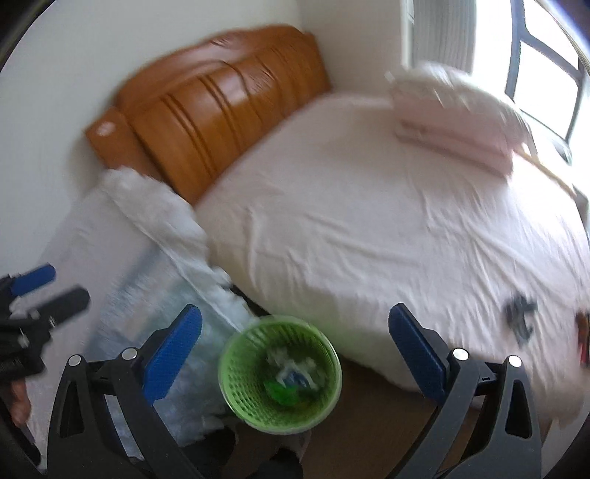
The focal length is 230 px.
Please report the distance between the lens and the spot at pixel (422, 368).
7.4 cm

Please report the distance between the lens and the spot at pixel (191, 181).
77.8 cm

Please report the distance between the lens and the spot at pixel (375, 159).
84.0 cm

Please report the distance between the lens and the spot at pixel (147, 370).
6.2 cm

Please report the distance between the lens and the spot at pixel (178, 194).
75.4 cm

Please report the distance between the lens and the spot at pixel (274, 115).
103.6 cm

